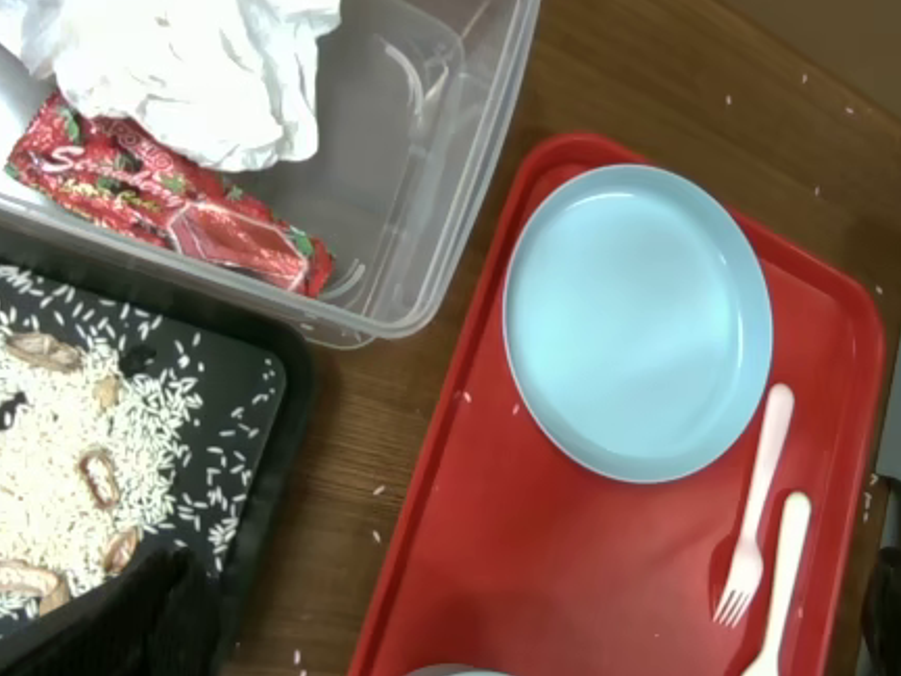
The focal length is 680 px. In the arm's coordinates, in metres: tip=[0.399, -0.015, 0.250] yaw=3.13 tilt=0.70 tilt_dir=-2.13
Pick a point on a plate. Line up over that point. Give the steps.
Plate: pixel (635, 291)
Going straight down, the gripper lands at: (322, 470)
Error right in the picture ≈ 0.175 m
Error up in the picture ≈ 0.105 m
Picture right, in the arm's axes = (cos(yaw), sin(yaw)) = (cos(3.13), sin(3.13)) = (-1.000, 0.012)
Picture up, in the arm's axes = (-sin(yaw), cos(yaw)) = (-0.012, -1.000)
Move = error right × picture right + error up × picture up = 0.175 × (-1.000, 0.012) + 0.105 × (-0.012, -1.000) = (-0.176, -0.103) m
New position = tip + move = (0.399, -0.015) + (-0.176, -0.103) = (0.223, -0.118) m
Length of the move = √((-0.176)² + (-0.103)²) = 0.204 m
Lined up before the move (within 0.02 m)? 0.204 ≥ 0.02, so no
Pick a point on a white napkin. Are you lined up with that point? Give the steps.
White napkin: pixel (176, 46)
Going straight down, the gripper lands at: (322, 470)
Error right in the picture ≈ -0.074 m
Error up in the picture ≈ 0.178 m
Picture right, in the arm's axes = (cos(yaw), sin(yaw)) = (cos(3.13), sin(3.13)) = (-1.000, 0.012)
Picture up, in the arm's axes = (-sin(yaw), cos(yaw)) = (-0.012, -1.000)
Move = error right × picture right + error up × picture up = -0.074 × (-1.000, 0.012) + 0.178 × (-0.012, -1.000) = (0.072, -0.179) m
New position = tip + move = (0.399, -0.015) + (0.072, -0.179) = (0.471, -0.194) m
Length of the move = √(0.072² + (-0.179)²) = 0.193 m
Lined up (within 0.02 m)? 0.193 ≥ 0.02, so no
